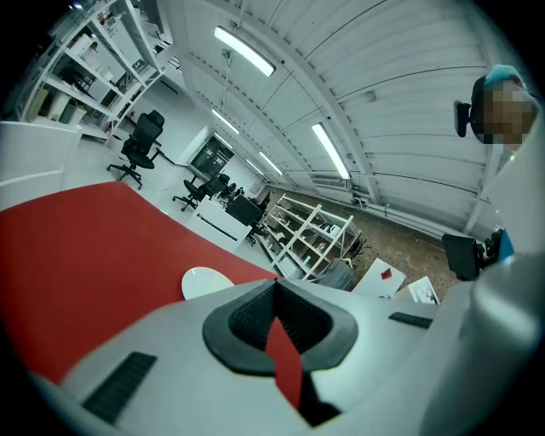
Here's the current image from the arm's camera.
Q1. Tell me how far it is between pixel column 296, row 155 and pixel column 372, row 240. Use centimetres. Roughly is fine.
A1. approximately 297cm

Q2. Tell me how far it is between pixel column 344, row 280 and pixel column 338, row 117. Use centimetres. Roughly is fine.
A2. approximately 274cm

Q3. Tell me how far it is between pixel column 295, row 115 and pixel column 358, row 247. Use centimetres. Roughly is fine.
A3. approximately 301cm

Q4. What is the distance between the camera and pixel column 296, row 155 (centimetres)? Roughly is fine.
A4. approximately 351cm

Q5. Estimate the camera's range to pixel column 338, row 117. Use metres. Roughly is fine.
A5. approximately 1.58m

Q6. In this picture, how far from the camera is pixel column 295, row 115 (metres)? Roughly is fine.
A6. approximately 2.30m

